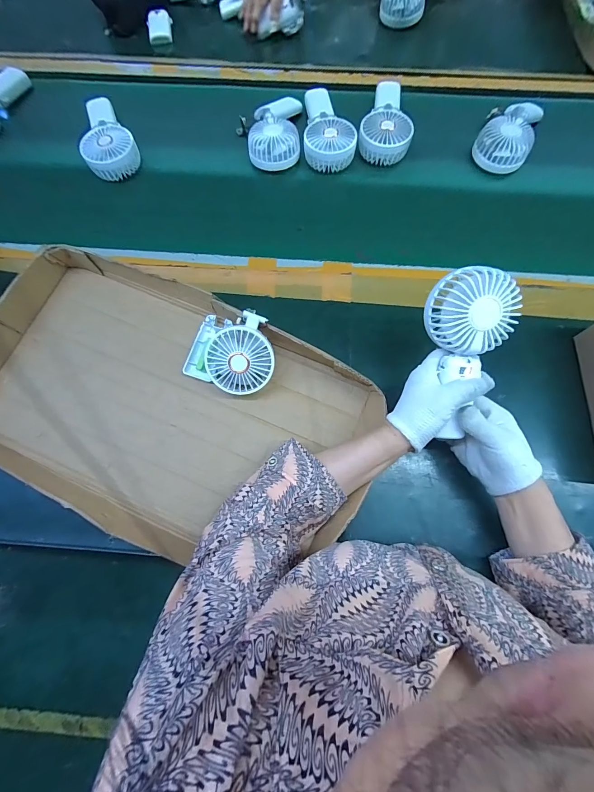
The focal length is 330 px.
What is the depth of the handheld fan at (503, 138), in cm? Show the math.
Opposite edges: (527, 101), (489, 173)
Physical span: about 13.9 cm
Span in pixels = sqrt((527 - 489)^2 + (173 - 101)^2) = 81 px
Distance from the camera = focal length * physical span / span in pixels = 330 * 13.9 / 81 = 56.6 cm
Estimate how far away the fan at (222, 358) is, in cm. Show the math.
Opposite edges: (182, 366), (275, 365)
Physical span: about 12.5 cm
Span in pixels = sqrt((275 - 182)^2 + (366 - 365)^2) = 93 px
Distance from the camera = focal length * physical span / span in pixels = 330 * 12.5 / 93 = 44.4 cm
